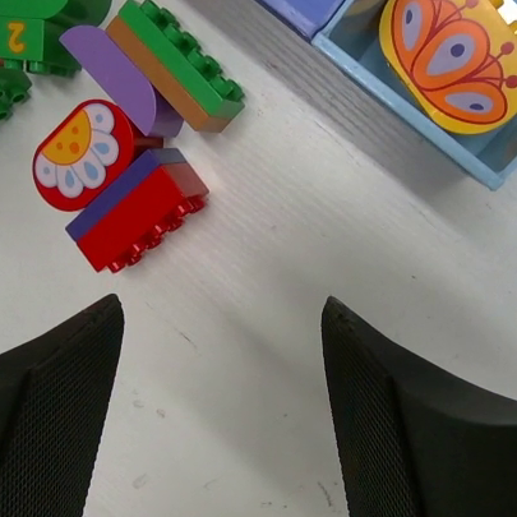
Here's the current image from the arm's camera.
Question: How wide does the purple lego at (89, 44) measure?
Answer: The estimated width of the purple lego at (89, 44) is 1.8 centimeters.

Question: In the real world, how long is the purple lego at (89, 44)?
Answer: The longest measurement of the purple lego at (89, 44) is around 6.5 centimeters.

